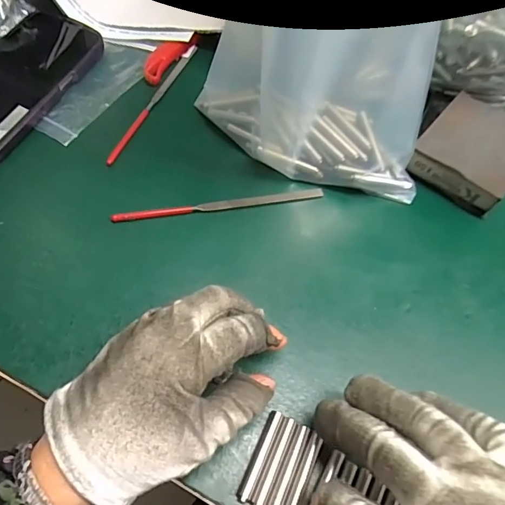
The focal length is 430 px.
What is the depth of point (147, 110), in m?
0.373
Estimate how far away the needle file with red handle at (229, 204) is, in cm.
32.2
